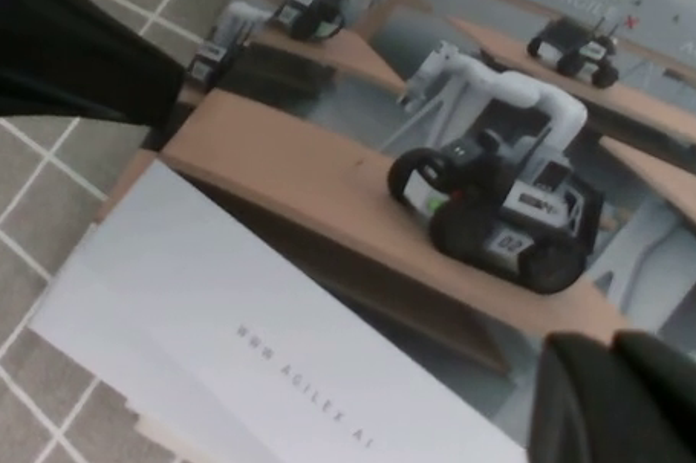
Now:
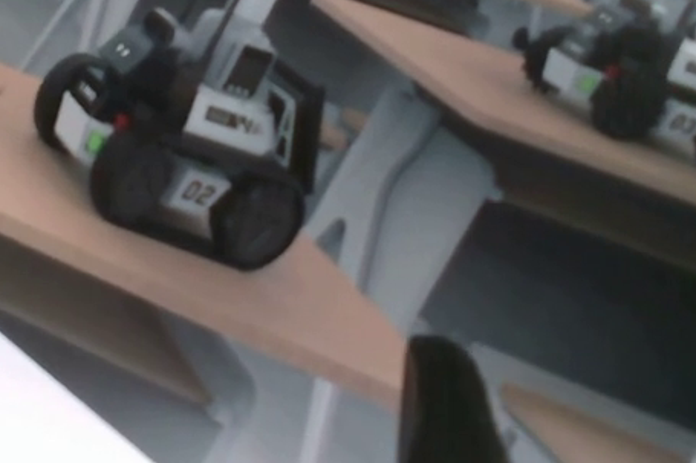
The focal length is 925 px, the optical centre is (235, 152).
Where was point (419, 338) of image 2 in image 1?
on the gripper
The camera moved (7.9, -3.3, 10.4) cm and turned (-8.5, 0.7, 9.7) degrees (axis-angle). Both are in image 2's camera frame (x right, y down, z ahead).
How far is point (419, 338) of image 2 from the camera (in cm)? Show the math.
Match in image 1: it moves with the camera, so can't triangulate
Depth ≈ 11.5 cm
